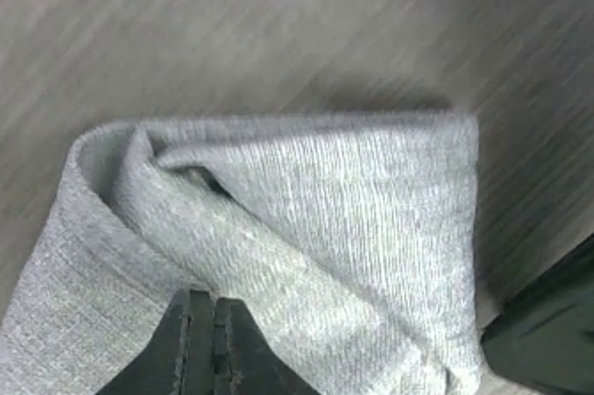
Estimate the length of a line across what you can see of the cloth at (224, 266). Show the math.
True span ≈ 9.8 cm
Edge pixels: (22, 274), (472, 258)
Span in the image = √((472 - 22)² + (274 - 258)²) = 450 px
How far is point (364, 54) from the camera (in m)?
0.162
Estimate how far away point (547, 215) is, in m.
0.178
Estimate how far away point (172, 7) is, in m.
0.155
